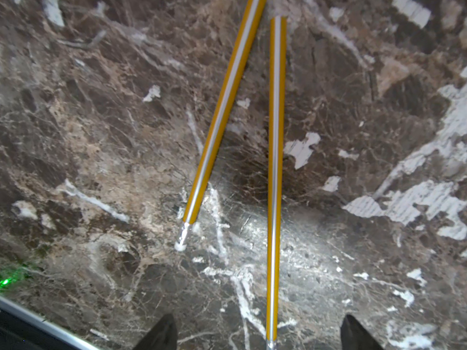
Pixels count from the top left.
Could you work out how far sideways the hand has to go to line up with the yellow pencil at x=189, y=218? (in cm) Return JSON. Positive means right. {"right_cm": -3.8}
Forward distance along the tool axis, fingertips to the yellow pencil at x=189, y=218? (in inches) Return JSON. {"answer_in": 1.8}
